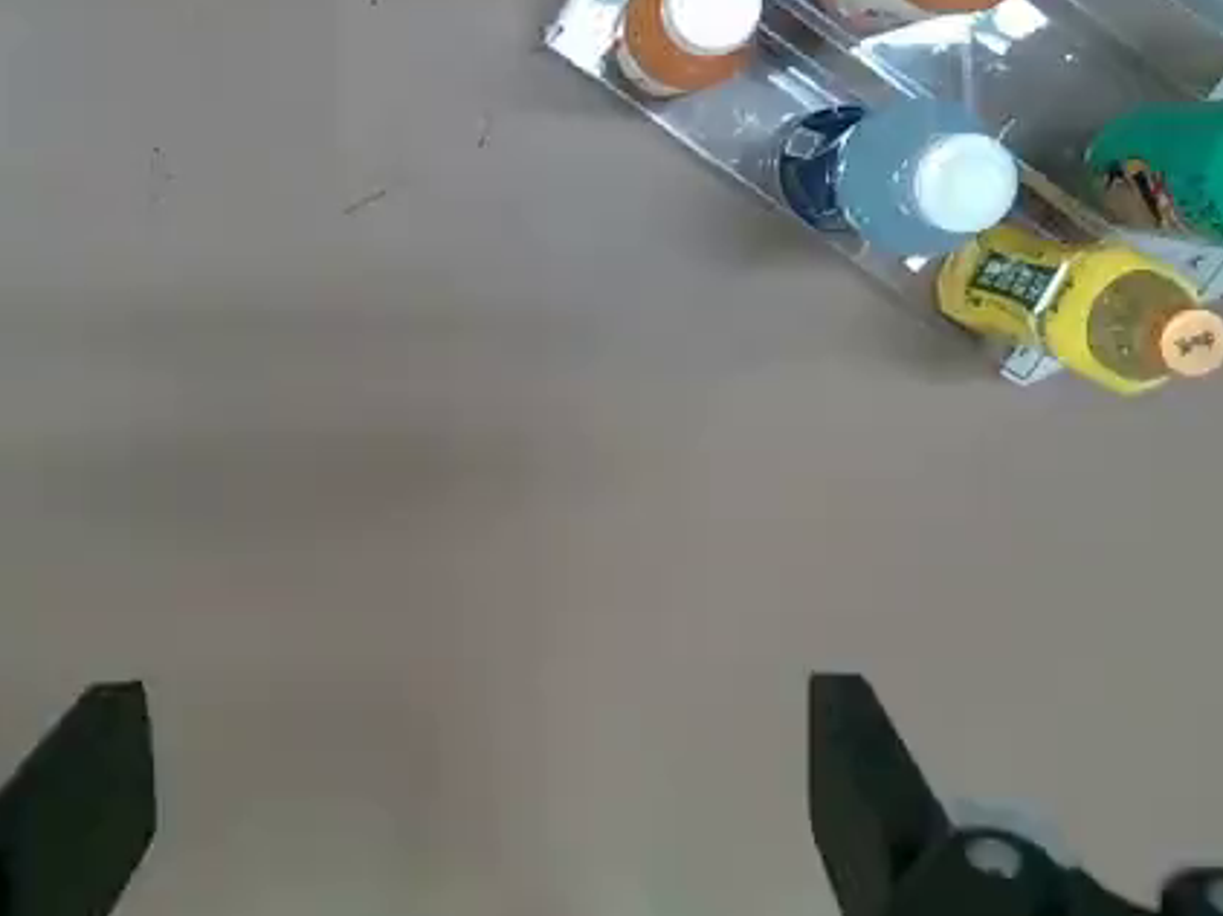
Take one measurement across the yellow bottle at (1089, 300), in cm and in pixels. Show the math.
Real size ≈ 5.8 cm
Opposite edges: (1064, 359), (1114, 245)
Size in pixels = √((1114 − 1064)² + (359 − 245)²) = 124 px
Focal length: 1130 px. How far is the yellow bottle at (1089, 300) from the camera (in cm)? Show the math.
Depth = focal length × real size ÷ size in pixels = 1130 × 5.8 ÷ 124 = 52.9 cm
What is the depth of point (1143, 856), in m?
0.720
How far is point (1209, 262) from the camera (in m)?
0.547
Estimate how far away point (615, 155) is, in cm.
66.1
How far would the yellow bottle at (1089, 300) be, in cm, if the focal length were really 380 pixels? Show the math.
Depth = focal length × real size ÷ size in pixels = 380 × 5.8 ÷ 124 = 17.8 cm
